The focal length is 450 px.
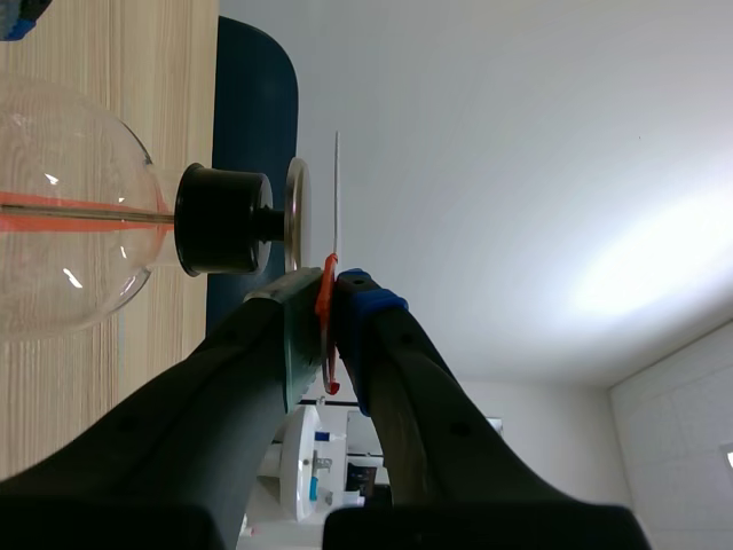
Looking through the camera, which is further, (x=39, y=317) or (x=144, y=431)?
(x=39, y=317)

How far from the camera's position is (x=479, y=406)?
244.5cm

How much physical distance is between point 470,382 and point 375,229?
4.637 feet

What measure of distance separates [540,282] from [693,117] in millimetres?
735

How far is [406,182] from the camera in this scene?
1.240 meters

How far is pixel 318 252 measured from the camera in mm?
1541

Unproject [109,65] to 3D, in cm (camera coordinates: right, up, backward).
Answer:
(-18.5, 14.5, -30.9)

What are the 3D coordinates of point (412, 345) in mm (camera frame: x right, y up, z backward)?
(8, -15, -91)

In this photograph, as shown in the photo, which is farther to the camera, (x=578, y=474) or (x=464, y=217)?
(x=578, y=474)

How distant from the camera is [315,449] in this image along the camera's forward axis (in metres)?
2.359

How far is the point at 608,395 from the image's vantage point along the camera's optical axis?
8.057 ft

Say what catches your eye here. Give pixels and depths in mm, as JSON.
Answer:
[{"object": "metal cap", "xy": [296, 215], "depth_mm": 151}]

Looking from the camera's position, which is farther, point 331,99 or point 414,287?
point 414,287

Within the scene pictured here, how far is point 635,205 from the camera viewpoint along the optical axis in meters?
1.248

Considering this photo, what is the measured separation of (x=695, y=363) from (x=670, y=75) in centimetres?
147.6

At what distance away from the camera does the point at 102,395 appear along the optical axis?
0.328 meters

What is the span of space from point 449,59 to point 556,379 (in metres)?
1.968

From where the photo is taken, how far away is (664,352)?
2035mm
